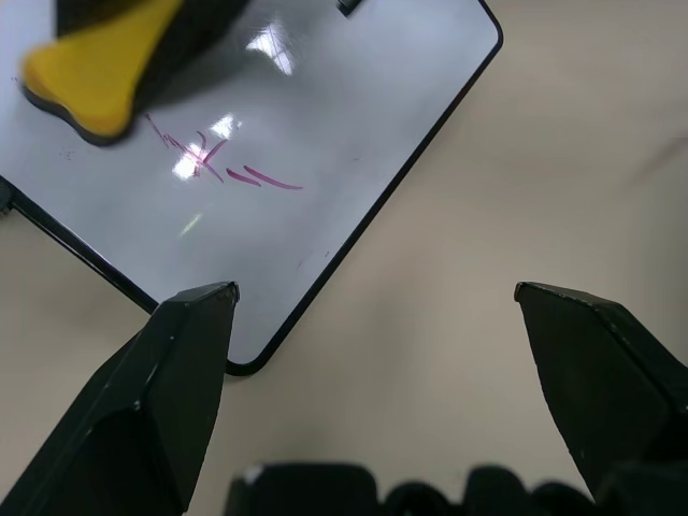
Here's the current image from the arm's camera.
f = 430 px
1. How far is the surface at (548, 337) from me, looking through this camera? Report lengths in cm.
Somewhere near 9.0 cm.
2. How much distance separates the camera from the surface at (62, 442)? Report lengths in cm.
It's roughly 5.6 cm from the lens.
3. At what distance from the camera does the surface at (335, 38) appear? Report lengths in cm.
Maybe 20.8 cm.
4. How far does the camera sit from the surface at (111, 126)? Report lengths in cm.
Its depth is about 14.3 cm.
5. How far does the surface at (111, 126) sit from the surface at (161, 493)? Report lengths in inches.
About 4.9 in apart.
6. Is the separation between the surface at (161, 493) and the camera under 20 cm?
yep
